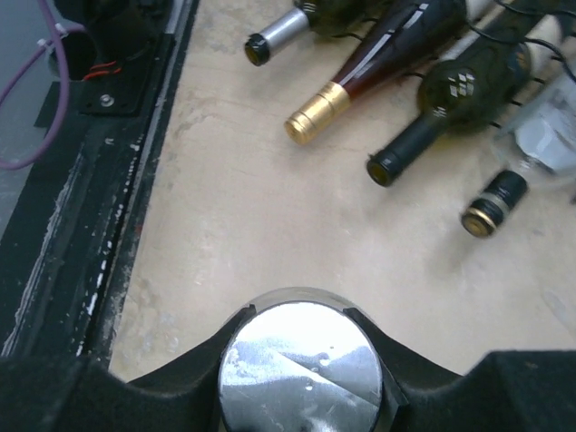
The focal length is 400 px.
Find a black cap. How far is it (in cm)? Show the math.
Location: (501, 196)
Edge pixels: (469, 231), (520, 176)
Size in the image = sqrt((520 - 469)**2 + (231 - 176)**2) = 75 px
Actual size ~ 5.8 cm
Depth = focal length * actual size / size in the image = 400 * 5.8 / 75 = 30.9 cm
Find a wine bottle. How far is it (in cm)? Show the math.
Location: (476, 80)
Edge pixels: (445, 54), (501, 109)
Size in the image = sqrt((501 - 445)**2 + (109 - 54)**2) = 78 px
Actual size ~ 6.9 cm
Depth = focal length * actual size / size in the image = 400 * 6.9 / 78 = 35.4 cm
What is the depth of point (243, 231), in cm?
37.3
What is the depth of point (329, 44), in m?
0.467
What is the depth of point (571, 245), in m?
0.346
